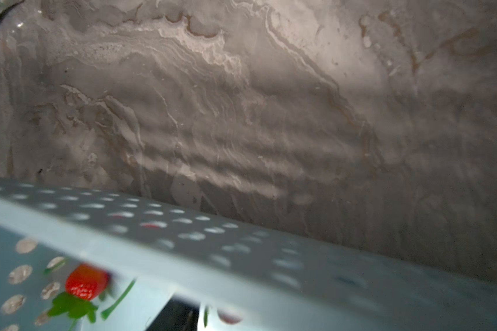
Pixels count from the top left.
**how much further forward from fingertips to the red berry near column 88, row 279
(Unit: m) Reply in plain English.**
Projected onto the approach axis, the distance from the fingertips to the red berry near column 88, row 279 comes to 0.017 m.

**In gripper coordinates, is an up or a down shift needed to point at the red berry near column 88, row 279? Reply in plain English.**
To aim directly at the red berry near column 88, row 279, the end effector must shift, in its own frame, down.

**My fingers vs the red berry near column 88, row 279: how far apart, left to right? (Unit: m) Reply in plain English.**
Seen from the wrist camera, the red berry near column 88, row 279 is offset from the fingertips by 0.103 m to the left.

